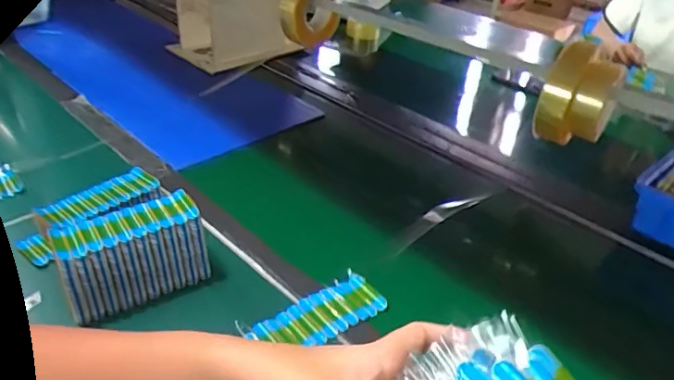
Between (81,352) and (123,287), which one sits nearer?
(81,352)

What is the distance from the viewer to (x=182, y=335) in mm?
345

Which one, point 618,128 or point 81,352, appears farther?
point 618,128

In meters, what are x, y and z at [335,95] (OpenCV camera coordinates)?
(-0.003, -0.209, 1.168)

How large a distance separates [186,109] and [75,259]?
56.2cm

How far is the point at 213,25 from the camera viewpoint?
1.292 m

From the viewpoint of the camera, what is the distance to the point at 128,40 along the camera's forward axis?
124.8 cm

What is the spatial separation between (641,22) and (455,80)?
577 mm

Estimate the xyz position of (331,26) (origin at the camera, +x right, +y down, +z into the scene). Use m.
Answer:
(-0.011, -0.342, 1.101)

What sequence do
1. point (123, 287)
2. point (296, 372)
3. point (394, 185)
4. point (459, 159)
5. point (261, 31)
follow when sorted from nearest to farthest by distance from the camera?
point (296, 372)
point (123, 287)
point (459, 159)
point (394, 185)
point (261, 31)

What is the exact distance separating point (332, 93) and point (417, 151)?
0.260 meters

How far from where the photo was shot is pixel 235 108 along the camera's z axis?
1.051 meters

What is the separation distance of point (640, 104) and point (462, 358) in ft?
2.108

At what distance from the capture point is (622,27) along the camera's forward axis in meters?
1.608

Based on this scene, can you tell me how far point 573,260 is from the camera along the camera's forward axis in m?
0.902

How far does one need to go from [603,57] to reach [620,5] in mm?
970

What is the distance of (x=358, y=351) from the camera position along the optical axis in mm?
319

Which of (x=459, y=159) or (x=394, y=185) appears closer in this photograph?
(x=459, y=159)

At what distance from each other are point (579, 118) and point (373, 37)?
73.1 centimetres

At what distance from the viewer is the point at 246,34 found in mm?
1295

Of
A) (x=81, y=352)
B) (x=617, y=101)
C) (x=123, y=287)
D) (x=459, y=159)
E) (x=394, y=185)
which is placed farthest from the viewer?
(x=394, y=185)

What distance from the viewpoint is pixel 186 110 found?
105.0 centimetres

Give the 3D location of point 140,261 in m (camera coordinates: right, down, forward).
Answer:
(-0.218, 0.080, 0.584)
